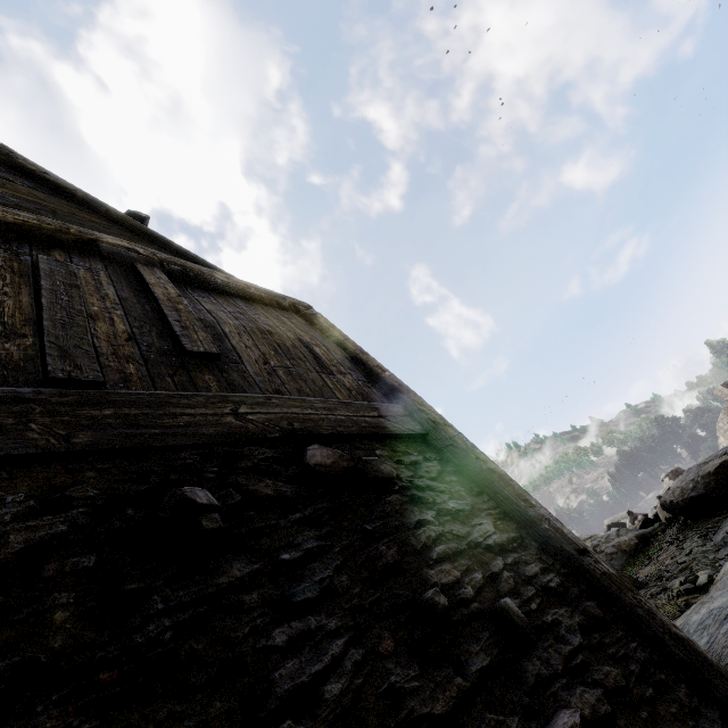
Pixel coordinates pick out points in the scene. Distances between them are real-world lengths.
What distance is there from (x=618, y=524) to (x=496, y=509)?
35.0 meters

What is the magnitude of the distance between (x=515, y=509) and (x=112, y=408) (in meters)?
2.82

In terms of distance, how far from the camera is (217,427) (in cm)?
206

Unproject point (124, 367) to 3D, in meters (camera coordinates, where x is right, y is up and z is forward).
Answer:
(-1.40, -0.02, 2.13)

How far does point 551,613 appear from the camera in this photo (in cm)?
207

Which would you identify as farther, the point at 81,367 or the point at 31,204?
the point at 31,204

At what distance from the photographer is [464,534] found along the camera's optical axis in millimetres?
2361

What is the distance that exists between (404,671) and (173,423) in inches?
60.5

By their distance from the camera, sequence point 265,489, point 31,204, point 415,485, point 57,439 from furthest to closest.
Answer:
point 31,204, point 415,485, point 265,489, point 57,439

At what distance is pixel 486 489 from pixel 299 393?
5.65 ft

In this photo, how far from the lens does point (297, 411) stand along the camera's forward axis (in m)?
2.58

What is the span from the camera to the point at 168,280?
133 inches

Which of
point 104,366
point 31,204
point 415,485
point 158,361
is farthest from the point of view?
point 31,204

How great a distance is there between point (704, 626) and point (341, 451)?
14.2 ft

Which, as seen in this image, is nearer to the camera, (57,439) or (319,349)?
(57,439)

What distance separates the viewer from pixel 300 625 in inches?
55.1

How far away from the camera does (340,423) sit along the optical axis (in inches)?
108

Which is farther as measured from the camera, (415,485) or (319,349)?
(319,349)

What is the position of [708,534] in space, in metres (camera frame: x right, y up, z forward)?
(6.53, -3.23, 6.91)

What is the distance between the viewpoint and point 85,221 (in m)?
4.04

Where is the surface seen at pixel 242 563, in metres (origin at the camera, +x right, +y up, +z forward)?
(-0.50, -0.82, 1.49)

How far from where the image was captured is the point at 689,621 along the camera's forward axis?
4.25 m

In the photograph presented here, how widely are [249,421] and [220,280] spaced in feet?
8.04
